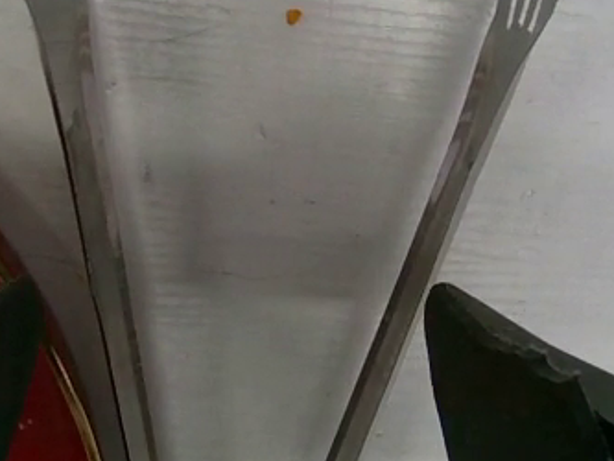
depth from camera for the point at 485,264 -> Somewhere near 0.189 m.
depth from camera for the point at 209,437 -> Somewhere near 0.201 m.
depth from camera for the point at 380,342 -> Somewhere near 0.194 m.
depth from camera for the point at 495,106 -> Somewhere near 0.177 m.
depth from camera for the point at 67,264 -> Somewhere near 0.184 m.
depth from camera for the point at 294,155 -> Somewhere near 0.178 m.
